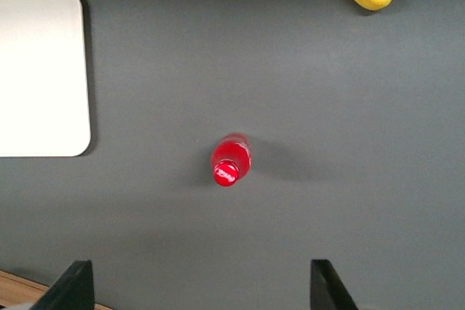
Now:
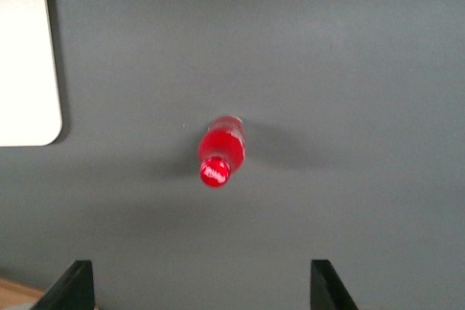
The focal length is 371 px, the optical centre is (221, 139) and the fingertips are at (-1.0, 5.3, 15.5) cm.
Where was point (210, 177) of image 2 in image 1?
[222, 176]
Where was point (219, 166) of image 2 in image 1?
[229, 168]
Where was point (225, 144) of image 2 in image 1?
[235, 152]
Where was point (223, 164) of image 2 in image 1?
[233, 167]
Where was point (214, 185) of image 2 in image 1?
[224, 185]
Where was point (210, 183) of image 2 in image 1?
[221, 183]
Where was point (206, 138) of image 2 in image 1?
[218, 148]
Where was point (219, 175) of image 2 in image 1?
[229, 175]
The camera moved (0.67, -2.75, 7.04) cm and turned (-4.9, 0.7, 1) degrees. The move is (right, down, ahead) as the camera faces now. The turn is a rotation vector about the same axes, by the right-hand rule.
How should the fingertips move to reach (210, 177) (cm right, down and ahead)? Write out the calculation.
Match in image 1: (222, 176)
Lens distortion: small
With the camera's turn undone = (222, 176) rotated by (4.9, -0.7, -1) degrees = (218, 144)
Parallax in y = 144 − 177 = -33 px
Pixels from centre = 144 − 139 = 5 px
Depth = (focal length × move down − pixels from centre × move ahead) ÷ parallax = (371 × (-2.75) − 5 × 7.04) ÷ (-33) = (-1020.25 − 35.2) ÷ (-33) = -1055.45 ÷ (-33) = 32.0 cm
Right of the camera = (x − centre x) × depth ÷ focal length = (210 − 221) × 32.0 ÷ 371 = -0.9 cm
Down from the camera = (y − centre y) × depth ÷ focal length = (177 − 139) × 32.0 ÷ 371 = 3.3 cm
Offset = (right, down, depth) − fingertips = (-0.9, 3.3, 32.0) − (-1.0, 5.3, 15.5) = (0.1, -2.0, 16.5) cm
Is that point where the fingertips would close? no
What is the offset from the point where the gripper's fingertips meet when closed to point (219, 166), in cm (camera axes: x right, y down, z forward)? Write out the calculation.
Match in image 1: (229, 168)
Lens distortion: small
With the camera's turn undone = (229, 168) rotated by (4.9, -0.7, -1) degrees = (225, 136)
Parallax in y = 136 − 166 = -30 px
Pixels from centre = 136 − 139 = -3 px
Depth = (focal length × move down − pixels from centre × move ahead) ÷ parallax = (371 × (-2.75) − (-3) × 7.04) ÷ (-30) = (-1020.25 − (-21.12)) ÷ (-30) = -999.13 ÷ (-30) = 33.3 cm
Right of the camera = (x − centre x) × depth ÷ focal length = (219 − 221) × 33.3 ÷ 371 = -0.2 cm
Down from the camera = (y − centre y) × depth ÷ focal length = (166 − 139) × 33.3 ÷ 371 = 2.4 cm
Offset = (right, down, depth) − fingertips = (-0.2, 2.4, 33.3) − (-1.0, 5.3, 15.5) = (0.8, -2.9, 17.8) cm
Is that point where the fingertips would close? no
